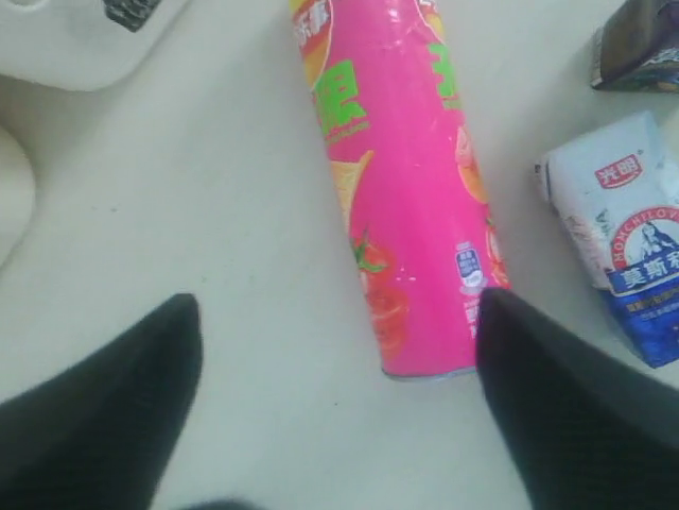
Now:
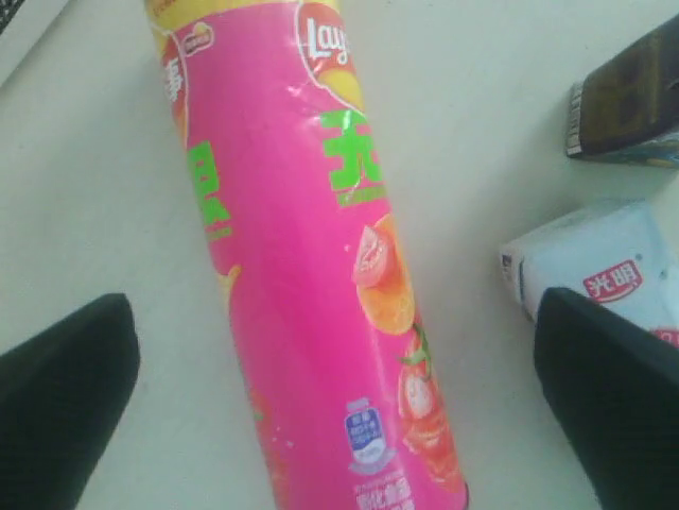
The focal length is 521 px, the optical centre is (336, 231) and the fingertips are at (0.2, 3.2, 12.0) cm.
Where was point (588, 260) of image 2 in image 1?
[599, 156]
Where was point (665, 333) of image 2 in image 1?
[660, 209]
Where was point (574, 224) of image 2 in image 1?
[591, 132]
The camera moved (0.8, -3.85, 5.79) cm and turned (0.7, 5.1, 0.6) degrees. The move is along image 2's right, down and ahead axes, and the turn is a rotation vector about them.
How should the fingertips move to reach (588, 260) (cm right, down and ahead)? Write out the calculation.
Same point in image 1: (599, 156)
Lens distortion: small
Corrected for the turn = (599, 156) rotated by (-0.7, -5.1, -0.6) degrees = (542, 163)
Shift in y = 163 − 260 = -97 px
Pixels from centre = 163 − 231 = -68 px
Depth = (focal length × move down − pixels from centre × move ahead) ÷ shift = (521 × (-3.85) − (-68) × 5.79) ÷ (-97) = (-2005.85 − (-393.72)) ÷ (-97) = -1612.13 ÷ (-97) = 16.6 cm
Right of the camera = (x − centre x) × depth ÷ focal length = (588 − 336) × 16.6 ÷ 521 = 8.0 cm
Down from the camera = (y − centre y) × depth ÷ focal length = (260 − 231) × 16.6 ÷ 521 = 0.9 cm
Offset = (right, down, depth) − fingertips = (8.0, 0.9, 16.6) − (0.2, 3.2, 12.0) = (7.8, -2.3, 4.6) cm
Between the fingers? no
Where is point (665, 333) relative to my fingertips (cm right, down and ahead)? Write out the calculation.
Same point in image 1: (660, 209)
Lens distortion: small
Corrected for the turn = (660, 209) rotated by (-0.7, -5.1, -0.6) degrees = (599, 213)
Shift in y = 213 − 333 = -120 px
Pixels from centre = 213 − 231 = -18 px
Depth = (focal length × move down − pixels from centre × move ahead) ÷ shift = (521 × (-3.85) − (-18) × 5.79) ÷ (-120) = (-2005.85 − (-104.22)) ÷ (-120) = -1901.63 ÷ (-120) = 15.8 cm
Right of the camera = (x − centre x) × depth ÷ focal length = (665 − 336) × 15.8 ÷ 521 = 10.0 cm
Down from the camera = (y − centre y) × depth ÷ focal length = (333 − 231) × 15.8 ÷ 521 = 3.1 cm
Offset = (right, down, depth) − fingertips = (10.0, 3.1, 15.8) − (0.2, 3.2, 12.0) = (9.8, -0.1, 3.8) cm
Between the fingers? no
